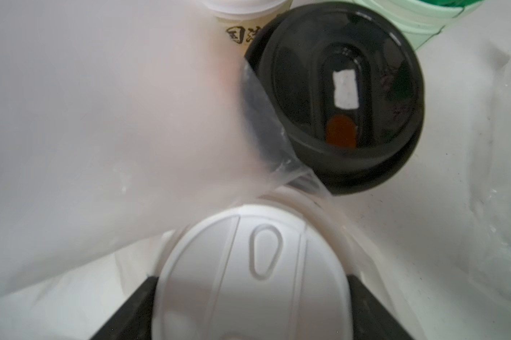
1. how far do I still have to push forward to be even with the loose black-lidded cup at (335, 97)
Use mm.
40
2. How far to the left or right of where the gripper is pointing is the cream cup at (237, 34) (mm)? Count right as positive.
-10
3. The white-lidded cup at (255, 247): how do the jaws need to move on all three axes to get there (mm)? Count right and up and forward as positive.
(+1, +22, -1)
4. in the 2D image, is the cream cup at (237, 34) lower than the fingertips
no
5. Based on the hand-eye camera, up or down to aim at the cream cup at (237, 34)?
up
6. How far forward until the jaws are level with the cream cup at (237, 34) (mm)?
104
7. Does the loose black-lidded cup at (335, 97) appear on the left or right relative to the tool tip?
right
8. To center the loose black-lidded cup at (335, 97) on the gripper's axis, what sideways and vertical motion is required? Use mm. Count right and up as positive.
(+35, +60)
